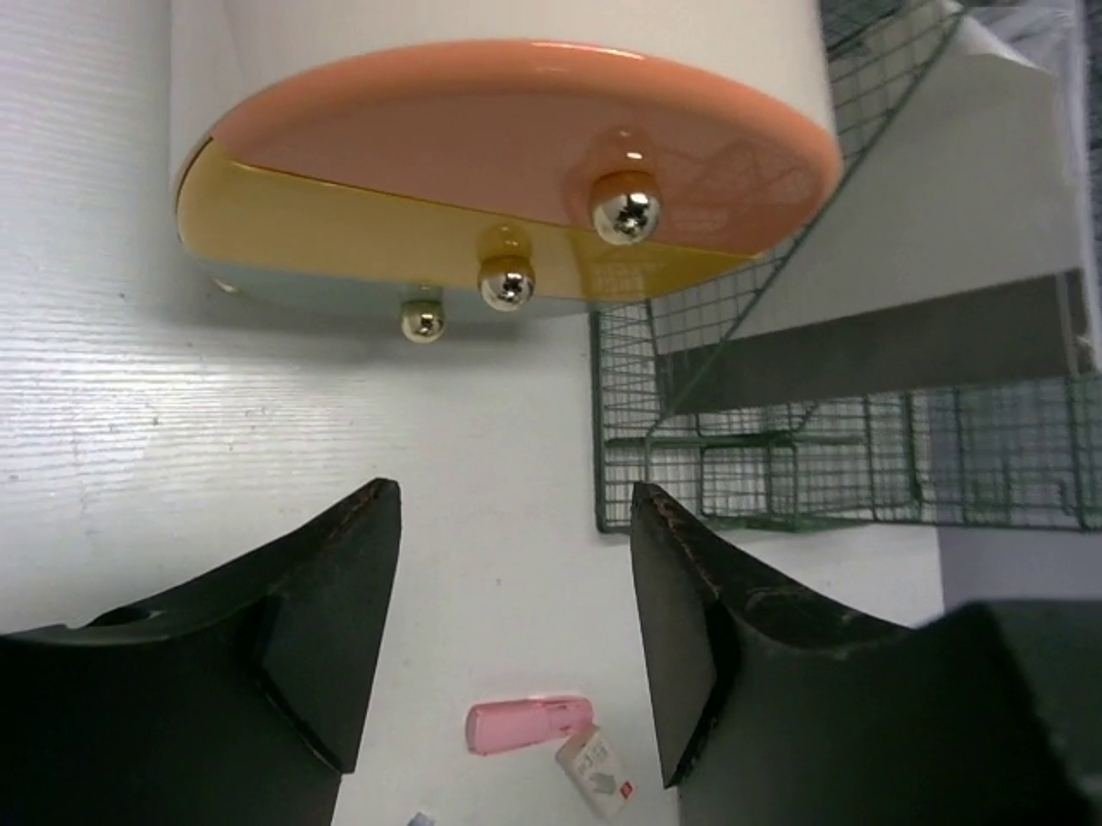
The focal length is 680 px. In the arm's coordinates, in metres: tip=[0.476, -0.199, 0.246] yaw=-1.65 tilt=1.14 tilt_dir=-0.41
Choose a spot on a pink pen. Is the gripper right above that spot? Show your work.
Pink pen: pixel (513, 723)
Going straight down, the gripper lands at: (265, 508)
Error right in the image ≈ 0.145 m
Error up in the image ≈ -0.124 m
Image right, in the arm's axes = (cos(yaw), sin(yaw)) = (cos(-1.65), sin(-1.65)) = (-0.079, -0.997)
Image up, in the arm's axes = (-sin(yaw), cos(yaw)) = (0.997, -0.079)
Move = error right * image right + error up * image up = 0.145 * (-0.079, -0.997) + (-0.124) * (0.997, -0.079) = (-0.135, -0.135) m
Target = tip + move = (0.476, -0.199) + (-0.135, -0.135) = (0.341, -0.334) m
Length of the move = sqrt((-0.135)^2 + (-0.135)^2) = 0.191 m
Lined up (within 0.02 m)? 0.191 >= 0.02, so no
